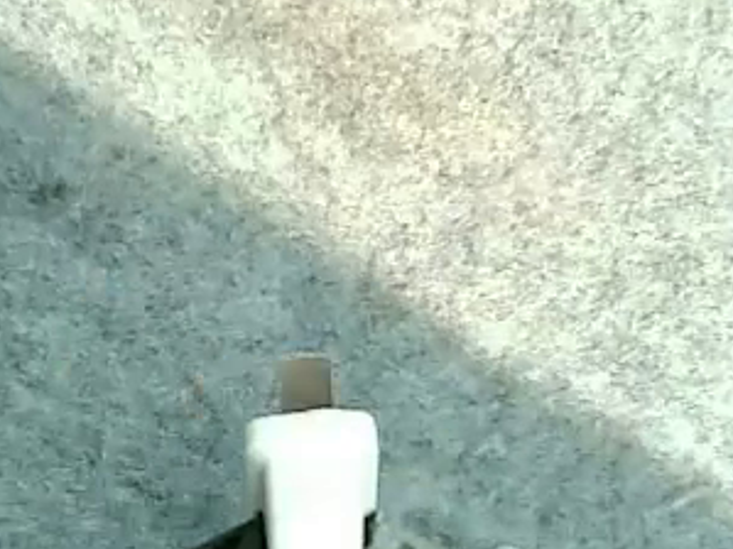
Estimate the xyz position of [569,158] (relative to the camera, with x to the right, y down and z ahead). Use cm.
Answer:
(3.3, -1.8, 18.2)

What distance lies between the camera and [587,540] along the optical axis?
0.193 m

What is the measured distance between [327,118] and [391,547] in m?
0.076

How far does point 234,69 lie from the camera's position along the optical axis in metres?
0.170

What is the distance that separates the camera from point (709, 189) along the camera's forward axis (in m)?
0.187

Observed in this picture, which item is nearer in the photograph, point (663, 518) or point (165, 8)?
point (165, 8)

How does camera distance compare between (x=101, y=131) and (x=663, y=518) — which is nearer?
(x=101, y=131)

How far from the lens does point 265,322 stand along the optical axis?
177 mm

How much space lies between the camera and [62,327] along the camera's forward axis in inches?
6.73

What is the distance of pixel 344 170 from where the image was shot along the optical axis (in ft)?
0.576

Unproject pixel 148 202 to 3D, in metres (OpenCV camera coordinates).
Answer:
(-0.033, -0.011, 0.171)

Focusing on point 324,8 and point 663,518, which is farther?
point 663,518

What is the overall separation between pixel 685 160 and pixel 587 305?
2.8 cm

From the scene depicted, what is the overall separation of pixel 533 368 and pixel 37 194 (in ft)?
0.277

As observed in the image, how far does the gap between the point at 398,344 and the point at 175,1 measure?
6.3 cm

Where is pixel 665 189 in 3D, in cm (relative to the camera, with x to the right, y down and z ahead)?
(4.9, -1.4, 18.6)

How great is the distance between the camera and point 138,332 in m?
0.173

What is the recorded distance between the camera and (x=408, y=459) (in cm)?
18.5

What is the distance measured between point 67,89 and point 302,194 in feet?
0.125

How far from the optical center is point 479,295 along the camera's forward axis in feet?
0.600
